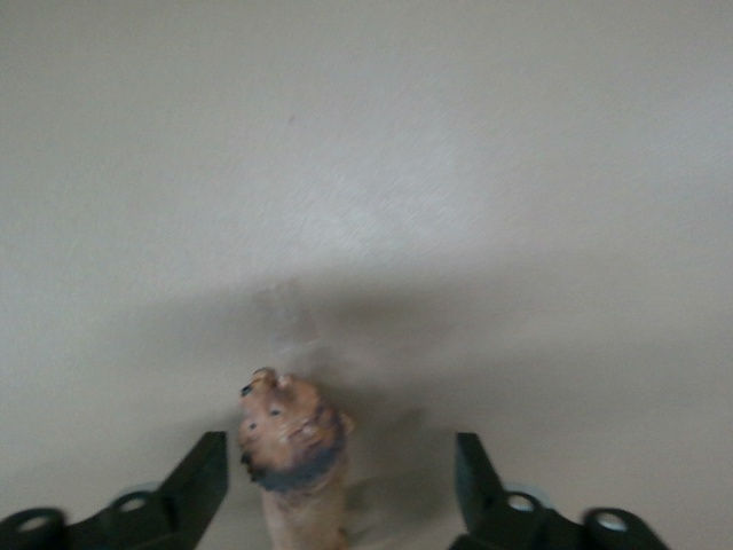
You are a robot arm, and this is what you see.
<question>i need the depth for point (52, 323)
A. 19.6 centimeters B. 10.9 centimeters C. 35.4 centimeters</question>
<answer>A.</answer>
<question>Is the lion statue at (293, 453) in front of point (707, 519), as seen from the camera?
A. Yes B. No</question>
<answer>A.</answer>
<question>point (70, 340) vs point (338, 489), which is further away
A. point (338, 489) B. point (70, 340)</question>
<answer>B.</answer>
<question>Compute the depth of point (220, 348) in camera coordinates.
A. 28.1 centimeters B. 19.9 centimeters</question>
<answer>B.</answer>
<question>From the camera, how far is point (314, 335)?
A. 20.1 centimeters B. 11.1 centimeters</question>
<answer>A.</answer>
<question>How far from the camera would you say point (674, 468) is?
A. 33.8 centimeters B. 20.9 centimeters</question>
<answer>B.</answer>
